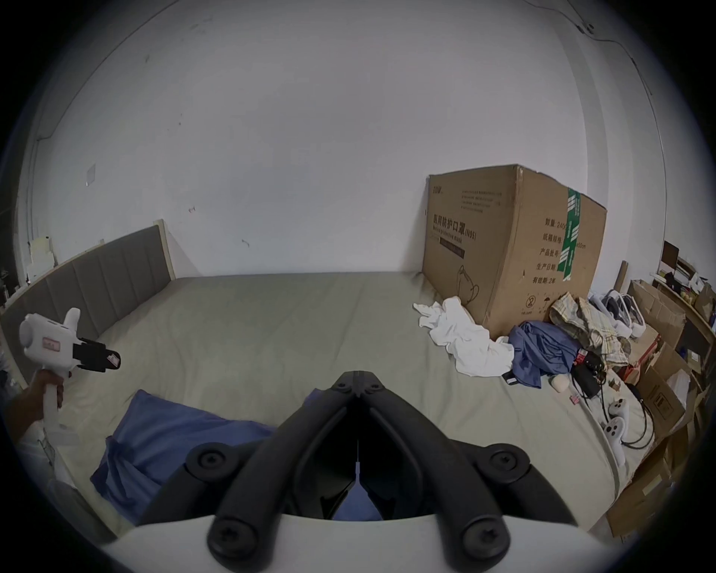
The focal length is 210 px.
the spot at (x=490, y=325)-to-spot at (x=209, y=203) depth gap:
379 mm
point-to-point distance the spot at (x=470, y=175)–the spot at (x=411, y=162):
414 mm
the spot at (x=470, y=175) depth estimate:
548 mm
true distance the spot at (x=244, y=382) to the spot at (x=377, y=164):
977 mm
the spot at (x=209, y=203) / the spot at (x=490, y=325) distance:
1340 mm
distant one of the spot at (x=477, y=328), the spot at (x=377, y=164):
The spot at (x=377, y=164)
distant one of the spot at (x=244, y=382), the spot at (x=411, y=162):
The spot at (x=411, y=162)
